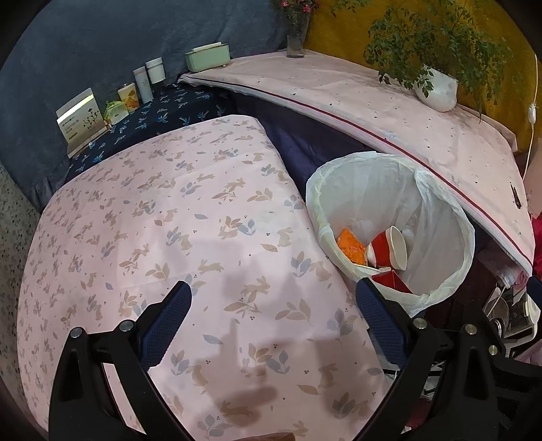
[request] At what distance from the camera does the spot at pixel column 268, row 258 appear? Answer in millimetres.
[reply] 226 mm
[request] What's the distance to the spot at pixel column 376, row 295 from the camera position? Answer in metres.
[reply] 0.089 m
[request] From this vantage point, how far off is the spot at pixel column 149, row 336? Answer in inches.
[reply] 2.5 in
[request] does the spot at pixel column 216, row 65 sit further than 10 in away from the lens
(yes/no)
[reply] yes
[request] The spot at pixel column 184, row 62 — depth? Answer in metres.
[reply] 0.751 m
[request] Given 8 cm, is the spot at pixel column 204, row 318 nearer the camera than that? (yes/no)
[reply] no
